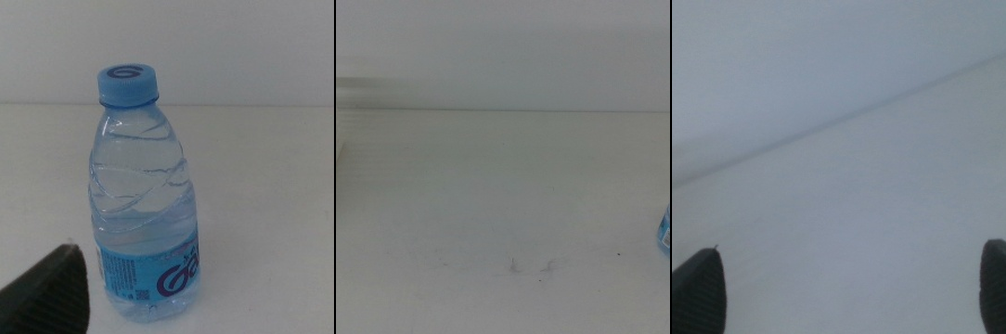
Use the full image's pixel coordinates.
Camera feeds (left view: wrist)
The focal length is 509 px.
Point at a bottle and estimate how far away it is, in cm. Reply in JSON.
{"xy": [144, 203], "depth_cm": 28.7}
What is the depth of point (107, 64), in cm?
63.4
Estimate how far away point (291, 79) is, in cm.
62.9
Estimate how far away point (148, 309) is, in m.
0.324
